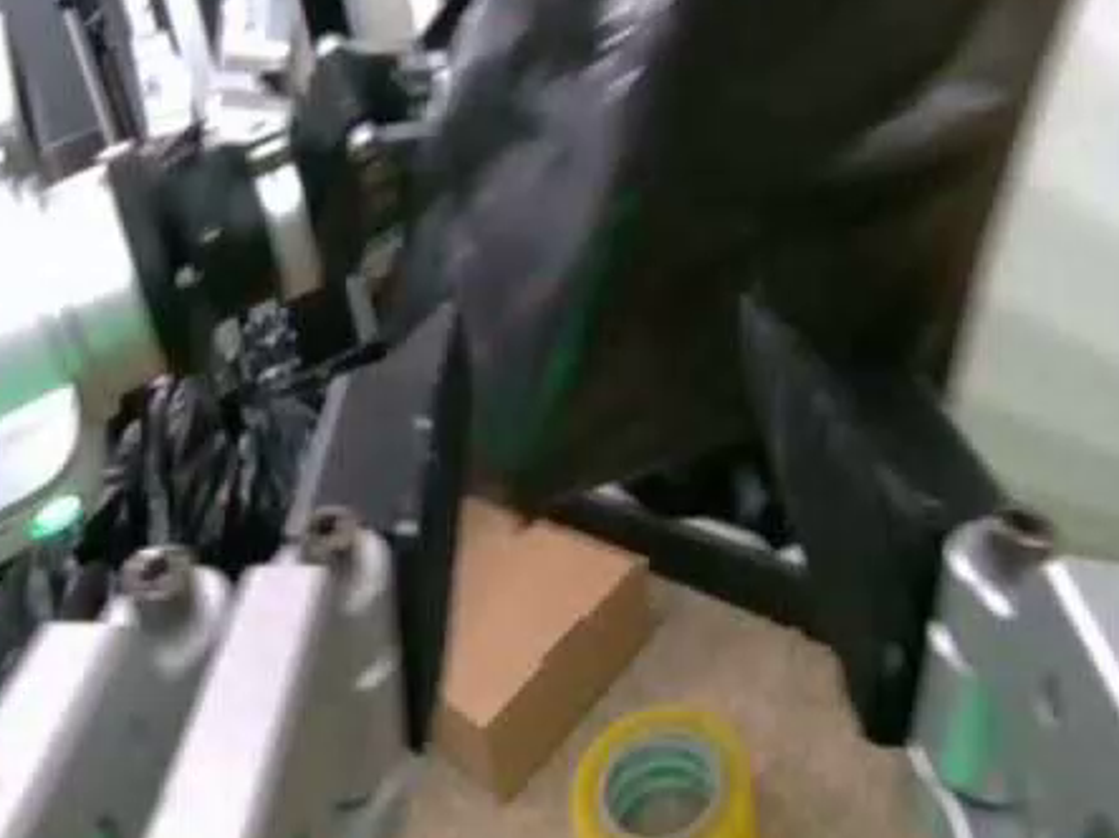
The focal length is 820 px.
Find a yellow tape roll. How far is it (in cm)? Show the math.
Pixel: (660, 776)
Edge pixels: (572, 803), (751, 803)
Span in the image = 751 - 572 = 179 px
Physical span ≈ 11.9 cm
Depth = focal length × physical span / span in the image = 820 × 11.9 / 179 = 54.5 cm
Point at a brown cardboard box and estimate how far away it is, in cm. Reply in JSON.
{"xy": [546, 612], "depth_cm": 69.7}
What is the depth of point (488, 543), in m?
0.80
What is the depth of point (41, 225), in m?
0.28
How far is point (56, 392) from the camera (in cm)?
28.2
